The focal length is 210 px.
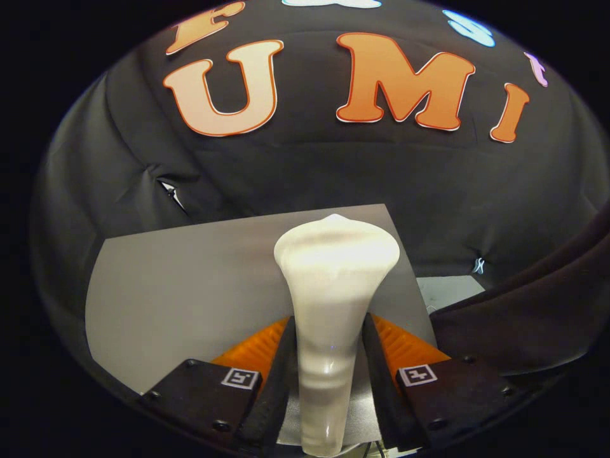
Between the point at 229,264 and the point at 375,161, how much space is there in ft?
1.847

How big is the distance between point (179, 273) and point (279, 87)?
545mm

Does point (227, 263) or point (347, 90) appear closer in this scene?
point (227, 263)

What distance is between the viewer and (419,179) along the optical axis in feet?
1.966

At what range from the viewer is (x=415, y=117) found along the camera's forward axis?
42.3 cm

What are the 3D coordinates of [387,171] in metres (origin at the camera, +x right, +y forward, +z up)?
(0.263, 0.604, 0.217)

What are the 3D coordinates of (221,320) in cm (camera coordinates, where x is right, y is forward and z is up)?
(-7.9, 15.8, -9.4)

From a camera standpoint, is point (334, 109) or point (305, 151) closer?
point (334, 109)

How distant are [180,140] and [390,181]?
0.745 metres

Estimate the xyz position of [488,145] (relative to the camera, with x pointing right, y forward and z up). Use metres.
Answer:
(0.581, 0.397, 0.320)

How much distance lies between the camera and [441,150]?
48.3 centimetres

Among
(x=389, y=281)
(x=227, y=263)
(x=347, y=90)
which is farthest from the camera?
(x=347, y=90)

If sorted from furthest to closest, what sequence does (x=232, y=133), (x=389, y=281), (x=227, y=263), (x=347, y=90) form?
(x=232, y=133), (x=347, y=90), (x=227, y=263), (x=389, y=281)

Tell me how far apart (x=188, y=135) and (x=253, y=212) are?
1.537 ft

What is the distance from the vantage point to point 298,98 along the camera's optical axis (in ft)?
1.470

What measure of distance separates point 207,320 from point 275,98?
23.20 inches

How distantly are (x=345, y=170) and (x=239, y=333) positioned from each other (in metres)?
0.612

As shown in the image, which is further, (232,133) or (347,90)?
(232,133)

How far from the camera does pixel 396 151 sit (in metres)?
0.537

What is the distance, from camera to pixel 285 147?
596 millimetres

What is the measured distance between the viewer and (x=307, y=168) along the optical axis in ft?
2.128

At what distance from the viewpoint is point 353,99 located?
42.6 cm
